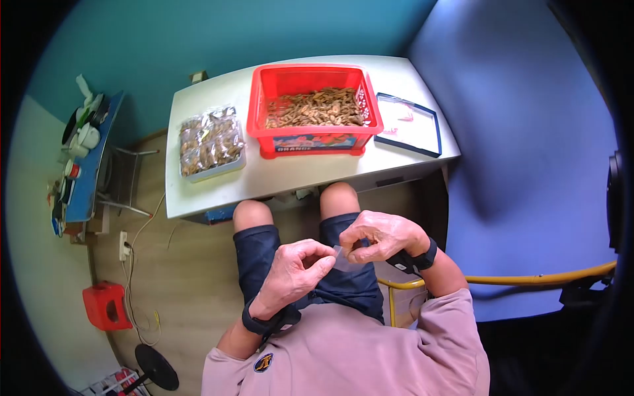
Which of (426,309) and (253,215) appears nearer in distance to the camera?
(426,309)

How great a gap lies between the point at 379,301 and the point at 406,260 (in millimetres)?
205

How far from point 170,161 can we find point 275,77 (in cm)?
38.7

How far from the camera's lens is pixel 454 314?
0.234 metres

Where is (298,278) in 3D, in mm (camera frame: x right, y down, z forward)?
(-21, 102, 255)

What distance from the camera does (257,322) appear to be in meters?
0.253

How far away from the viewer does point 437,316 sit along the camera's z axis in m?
0.255

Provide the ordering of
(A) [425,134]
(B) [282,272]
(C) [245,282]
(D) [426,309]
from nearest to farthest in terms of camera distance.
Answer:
(B) [282,272] < (D) [426,309] < (C) [245,282] < (A) [425,134]

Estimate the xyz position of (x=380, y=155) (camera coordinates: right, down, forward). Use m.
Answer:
(0.184, -0.128, 0.528)

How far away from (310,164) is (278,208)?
32.1 centimetres

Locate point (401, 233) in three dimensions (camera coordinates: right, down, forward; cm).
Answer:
(12.5, 4.5, 26.8)

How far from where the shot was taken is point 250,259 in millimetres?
444

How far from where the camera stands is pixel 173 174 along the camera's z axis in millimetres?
479

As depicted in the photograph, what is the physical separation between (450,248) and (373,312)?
0.375 meters

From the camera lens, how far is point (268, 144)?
0.479 m

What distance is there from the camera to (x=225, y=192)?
1.602 feet

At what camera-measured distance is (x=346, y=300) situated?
444 millimetres

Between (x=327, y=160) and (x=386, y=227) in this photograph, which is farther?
(x=327, y=160)

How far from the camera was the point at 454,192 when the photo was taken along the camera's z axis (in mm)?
572

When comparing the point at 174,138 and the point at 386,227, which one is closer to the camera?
the point at 386,227

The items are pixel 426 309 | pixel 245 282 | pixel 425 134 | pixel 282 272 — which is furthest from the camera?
pixel 425 134

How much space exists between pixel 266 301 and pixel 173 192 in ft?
1.394

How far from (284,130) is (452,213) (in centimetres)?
59.1
